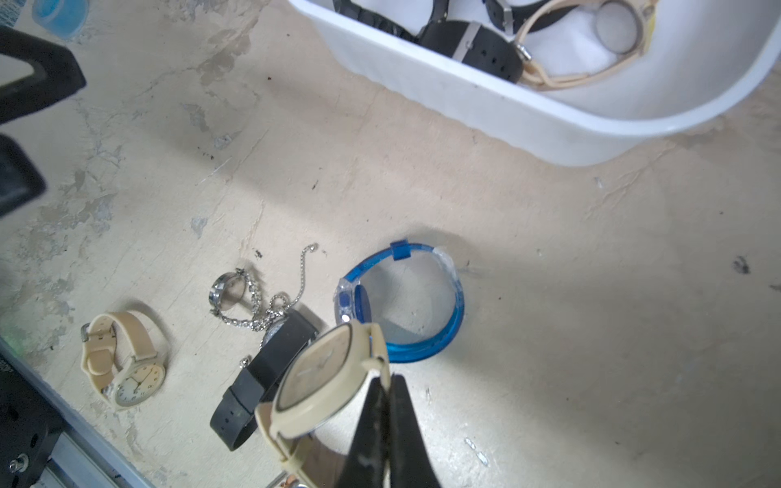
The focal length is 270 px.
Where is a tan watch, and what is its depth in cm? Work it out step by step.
Location: (128, 385)
Edge pixels: (94, 318), (145, 399)
Size in the image = sqrt((145 - 94)**2 + (399 - 318)**2) = 96 px
Actual size ~ 7.6 cm
Distance from the camera = focal length * actual size / size in the image = 270 * 7.6 / 96 = 21.4 cm
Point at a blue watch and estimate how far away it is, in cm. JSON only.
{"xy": [351, 299], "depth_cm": 15.7}
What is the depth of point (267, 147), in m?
0.226
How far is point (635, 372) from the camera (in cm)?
15.3
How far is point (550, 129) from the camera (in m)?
0.134
